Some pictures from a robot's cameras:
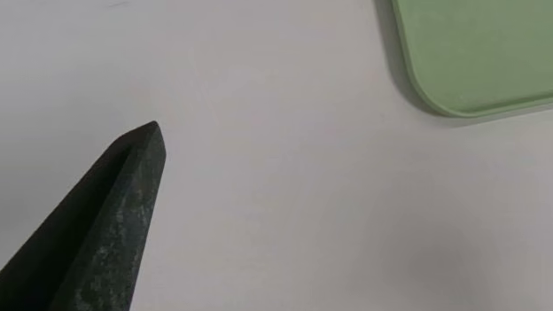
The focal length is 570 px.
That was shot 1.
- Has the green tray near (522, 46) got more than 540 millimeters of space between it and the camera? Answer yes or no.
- No
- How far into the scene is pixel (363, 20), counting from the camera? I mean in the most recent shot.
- Somewhere near 326 millimeters.
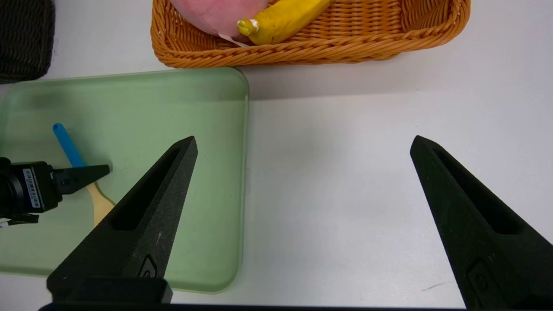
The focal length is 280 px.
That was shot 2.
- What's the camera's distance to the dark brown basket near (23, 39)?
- Depth: 373 millimeters.
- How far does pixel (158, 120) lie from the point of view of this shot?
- 368 millimeters from the camera.
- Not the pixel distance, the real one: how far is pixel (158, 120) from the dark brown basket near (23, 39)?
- I'd say 215 millimeters.
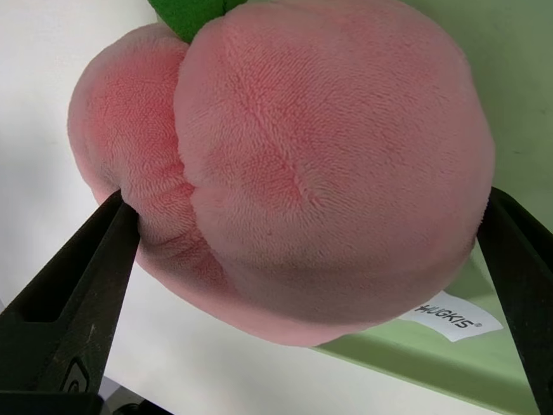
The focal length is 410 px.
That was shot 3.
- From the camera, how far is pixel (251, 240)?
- Roughly 80 millimeters.
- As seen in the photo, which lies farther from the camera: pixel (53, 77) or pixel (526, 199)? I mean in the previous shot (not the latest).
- Pixel (53, 77) is further away.
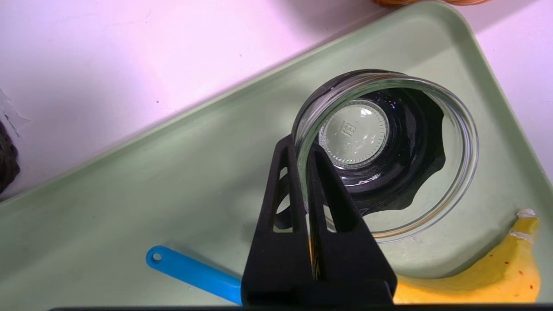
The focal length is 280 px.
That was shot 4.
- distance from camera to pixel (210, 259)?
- Its depth is about 188 millimeters.
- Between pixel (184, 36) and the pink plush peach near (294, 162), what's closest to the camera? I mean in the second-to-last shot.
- Pretty sure it's the pink plush peach near (294, 162).
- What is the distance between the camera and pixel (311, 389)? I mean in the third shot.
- About 243 millimeters.
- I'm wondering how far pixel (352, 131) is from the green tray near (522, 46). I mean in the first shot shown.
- I'd say 122 millimeters.
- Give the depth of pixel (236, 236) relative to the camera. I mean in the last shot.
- 191 millimeters.
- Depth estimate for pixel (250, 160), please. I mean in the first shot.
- Looks like 307 millimeters.
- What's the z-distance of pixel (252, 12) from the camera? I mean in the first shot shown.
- 317 millimeters, roughly.
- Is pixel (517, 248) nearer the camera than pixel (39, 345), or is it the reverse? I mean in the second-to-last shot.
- Looks like pixel (39, 345).
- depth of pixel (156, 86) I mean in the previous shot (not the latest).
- It's about 90 millimeters away.
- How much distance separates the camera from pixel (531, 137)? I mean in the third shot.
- About 123 millimeters from the camera.
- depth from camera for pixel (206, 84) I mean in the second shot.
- It's roughly 362 millimeters from the lens.
